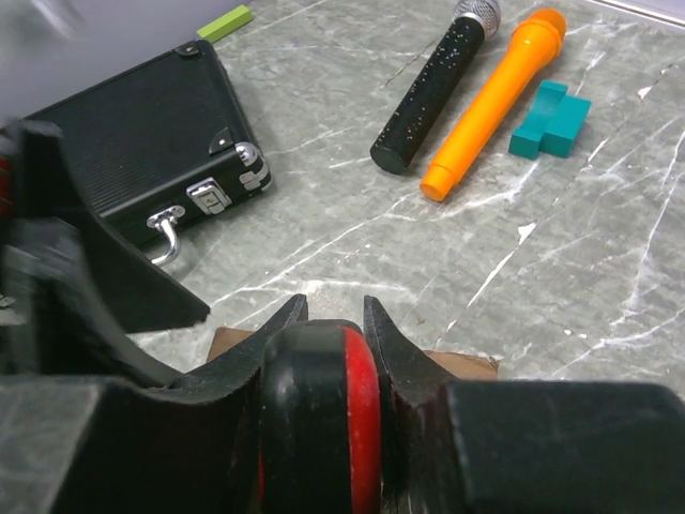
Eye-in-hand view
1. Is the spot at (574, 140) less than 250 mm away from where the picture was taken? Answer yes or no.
no
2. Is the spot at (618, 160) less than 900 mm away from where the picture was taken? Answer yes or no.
yes
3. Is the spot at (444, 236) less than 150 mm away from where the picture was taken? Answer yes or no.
no
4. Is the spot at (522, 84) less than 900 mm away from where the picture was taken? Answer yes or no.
yes
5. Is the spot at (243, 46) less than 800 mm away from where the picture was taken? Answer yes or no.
yes
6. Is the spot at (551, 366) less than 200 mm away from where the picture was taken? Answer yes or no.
no
